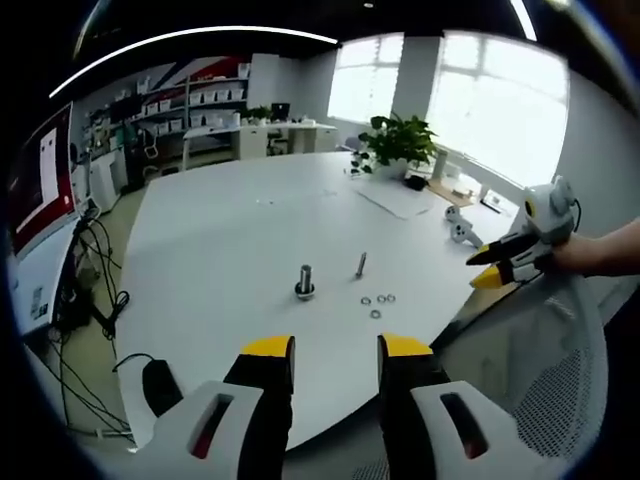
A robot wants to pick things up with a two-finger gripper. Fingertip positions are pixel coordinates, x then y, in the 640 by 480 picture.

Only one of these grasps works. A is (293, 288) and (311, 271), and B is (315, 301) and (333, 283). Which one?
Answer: A

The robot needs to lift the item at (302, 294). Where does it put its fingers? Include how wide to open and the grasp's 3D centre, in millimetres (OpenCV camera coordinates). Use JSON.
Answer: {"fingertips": [[294, 281], [316, 282]], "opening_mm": 38, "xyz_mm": [-47, 67, 357]}

